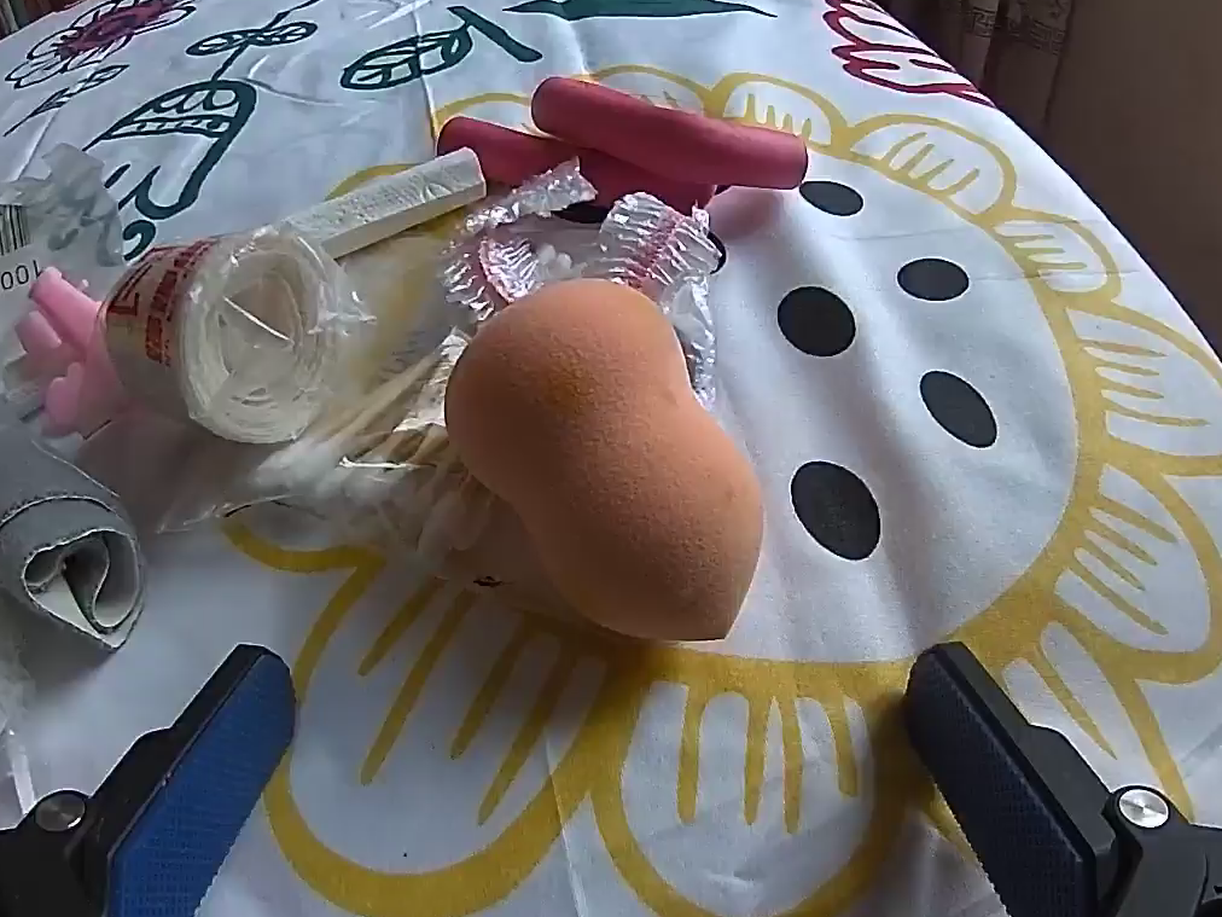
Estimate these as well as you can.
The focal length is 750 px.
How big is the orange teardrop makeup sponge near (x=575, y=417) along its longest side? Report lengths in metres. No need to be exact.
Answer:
0.06
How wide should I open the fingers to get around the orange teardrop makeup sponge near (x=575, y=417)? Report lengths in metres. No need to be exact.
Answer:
0.03
